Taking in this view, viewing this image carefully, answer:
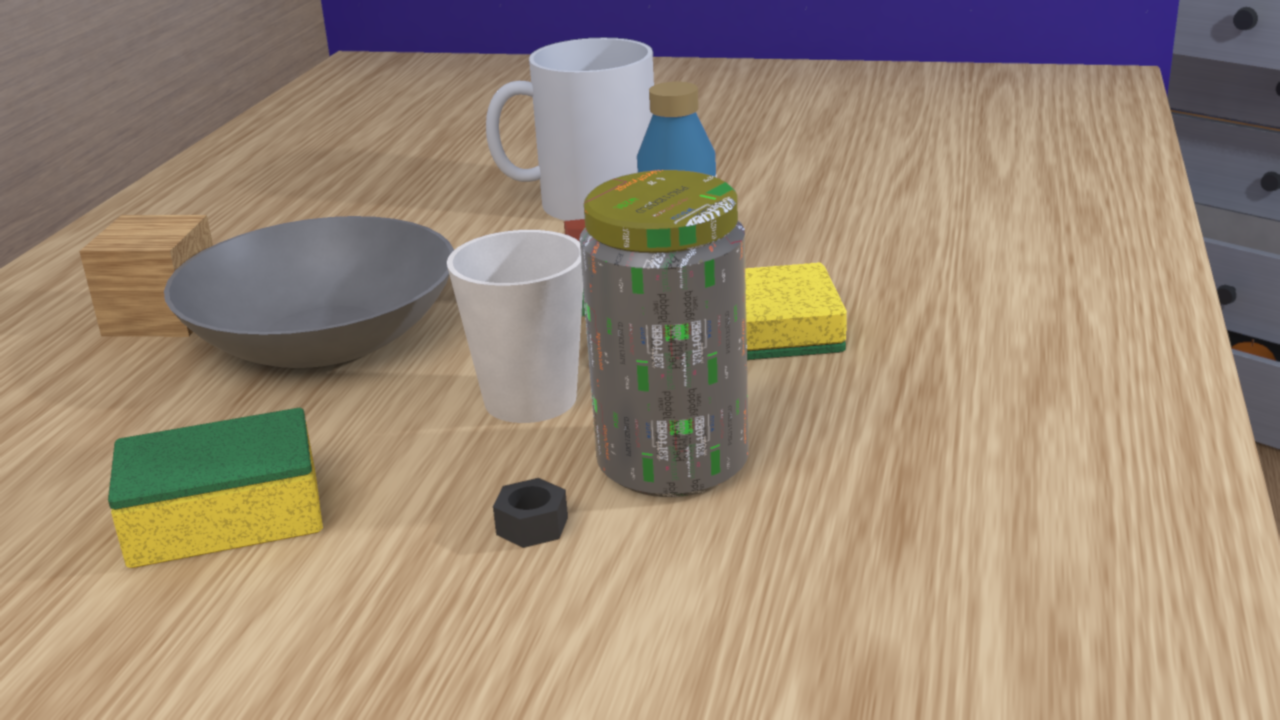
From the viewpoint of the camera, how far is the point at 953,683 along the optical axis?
1.888 feet

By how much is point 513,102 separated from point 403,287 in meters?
0.443

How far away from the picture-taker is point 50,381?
857mm

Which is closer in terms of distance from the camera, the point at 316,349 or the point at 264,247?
the point at 316,349

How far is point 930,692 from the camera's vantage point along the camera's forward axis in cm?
57.2

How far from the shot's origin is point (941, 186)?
3.507 ft

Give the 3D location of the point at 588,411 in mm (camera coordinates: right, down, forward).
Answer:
(-29, 29, 790)

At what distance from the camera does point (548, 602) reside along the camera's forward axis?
63.7cm

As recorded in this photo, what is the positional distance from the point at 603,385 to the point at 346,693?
19.4cm

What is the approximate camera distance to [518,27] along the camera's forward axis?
1450 millimetres

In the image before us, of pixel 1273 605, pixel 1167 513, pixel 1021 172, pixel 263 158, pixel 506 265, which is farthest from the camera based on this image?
pixel 263 158

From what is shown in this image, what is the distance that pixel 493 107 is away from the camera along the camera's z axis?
3.373 ft

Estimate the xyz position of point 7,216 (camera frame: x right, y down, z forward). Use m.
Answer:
(-1.332, -0.302, 2.959)

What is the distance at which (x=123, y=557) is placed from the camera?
0.674m

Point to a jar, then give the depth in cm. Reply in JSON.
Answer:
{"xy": [666, 330], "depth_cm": 65.8}

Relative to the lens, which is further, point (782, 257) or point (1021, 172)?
point (1021, 172)

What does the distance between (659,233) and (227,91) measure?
3323 mm

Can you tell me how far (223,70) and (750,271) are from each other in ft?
10.946

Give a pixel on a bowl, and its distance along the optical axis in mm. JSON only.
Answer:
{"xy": [311, 289], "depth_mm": 935}
